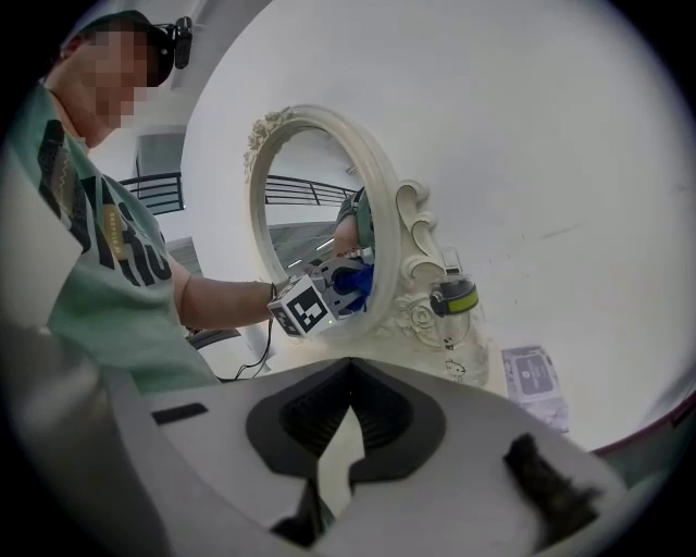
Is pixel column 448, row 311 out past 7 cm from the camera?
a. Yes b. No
a. Yes

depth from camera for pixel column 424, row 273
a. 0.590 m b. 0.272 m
b. 0.272 m

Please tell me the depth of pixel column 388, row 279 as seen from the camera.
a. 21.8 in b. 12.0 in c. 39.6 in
b. 12.0 in

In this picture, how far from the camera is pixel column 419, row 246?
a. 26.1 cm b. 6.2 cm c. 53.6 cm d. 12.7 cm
a. 26.1 cm

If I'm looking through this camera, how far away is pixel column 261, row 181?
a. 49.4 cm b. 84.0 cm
a. 49.4 cm

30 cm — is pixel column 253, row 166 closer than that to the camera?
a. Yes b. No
b. No

